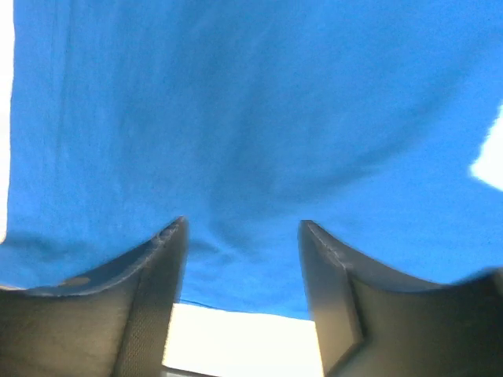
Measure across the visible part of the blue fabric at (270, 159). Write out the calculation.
True size: about 26.8 cm
Endpoints: (12, 159), (475, 159)
Apparent size = 475 - 12 = 463 px
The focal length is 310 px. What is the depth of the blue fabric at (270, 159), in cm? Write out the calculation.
Depth = focal length * true size / apparent size = 310 * 26.8 / 463 = 17.9 cm
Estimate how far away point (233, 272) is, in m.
0.202
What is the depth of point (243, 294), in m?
0.209
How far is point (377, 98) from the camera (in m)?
0.167
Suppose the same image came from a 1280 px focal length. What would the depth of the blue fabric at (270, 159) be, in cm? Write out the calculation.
Depth = focal length * true size / apparent size = 1280 * 26.8 / 463 = 74.1 cm
